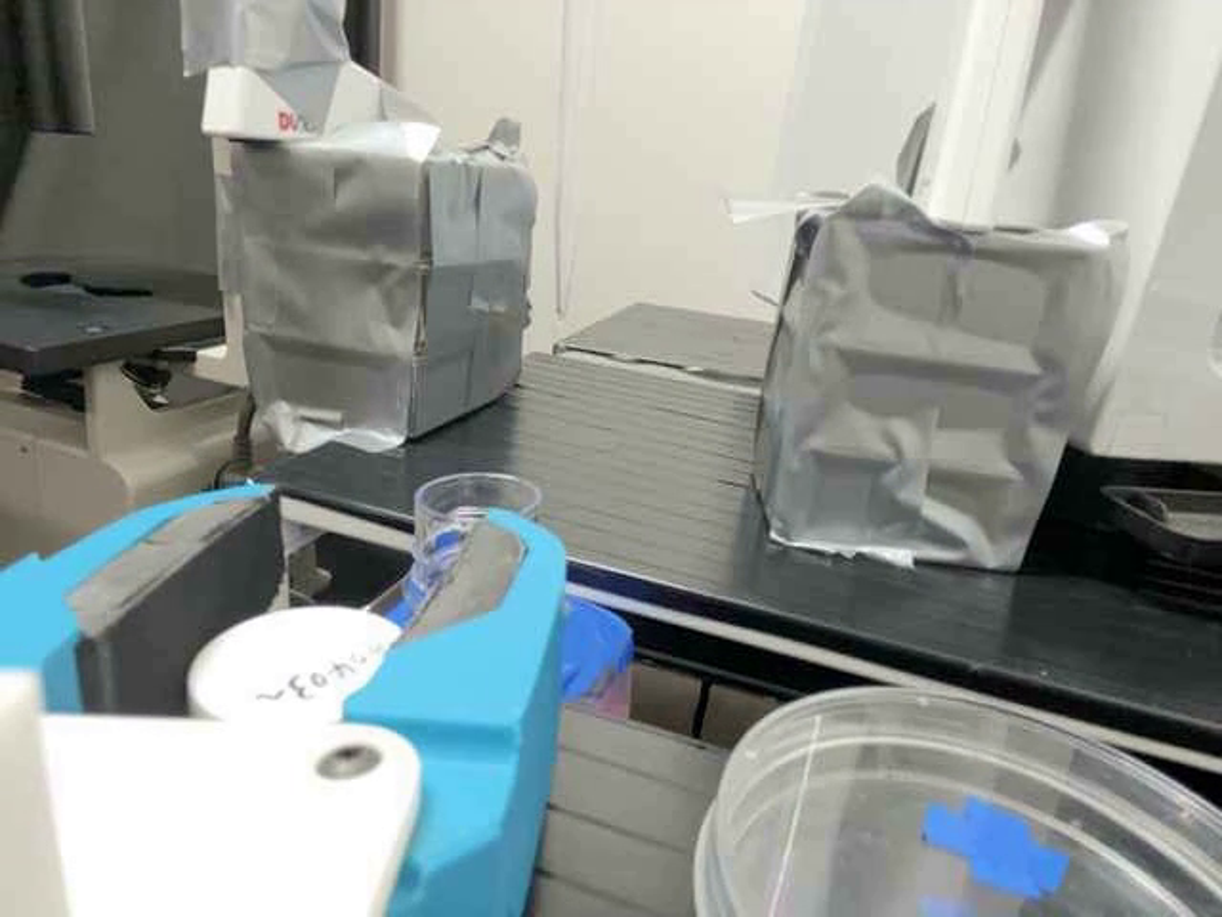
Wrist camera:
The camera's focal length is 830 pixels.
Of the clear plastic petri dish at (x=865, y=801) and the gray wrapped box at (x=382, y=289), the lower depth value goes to the clear plastic petri dish.
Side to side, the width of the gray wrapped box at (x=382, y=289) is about 13 cm.
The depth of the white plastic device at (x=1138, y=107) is 28 cm.
